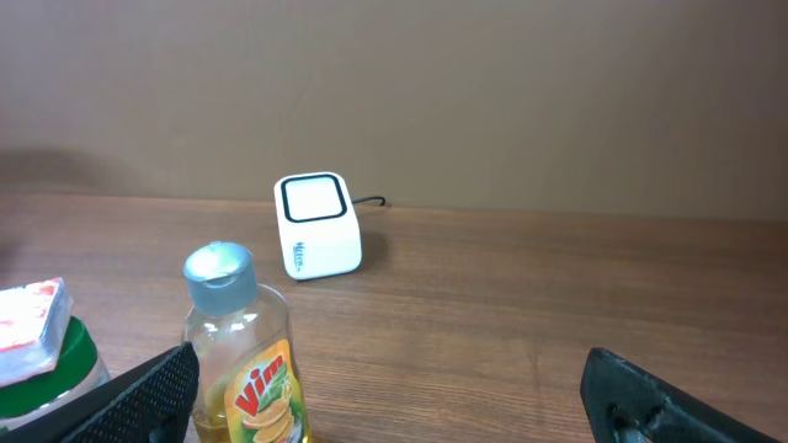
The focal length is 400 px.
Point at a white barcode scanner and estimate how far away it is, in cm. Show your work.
Pixel: (315, 214)
Edge pixels: (280, 230), (356, 218)
Apparent size = √((356 − 280)² + (230 − 218)²) = 77 px
Physical size ≈ 8.7 cm
Depth = focal length × physical size / apparent size = 400 × 8.7 / 77 = 45.2 cm
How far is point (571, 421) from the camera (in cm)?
29.0
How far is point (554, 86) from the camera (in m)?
0.531
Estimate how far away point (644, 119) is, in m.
0.532
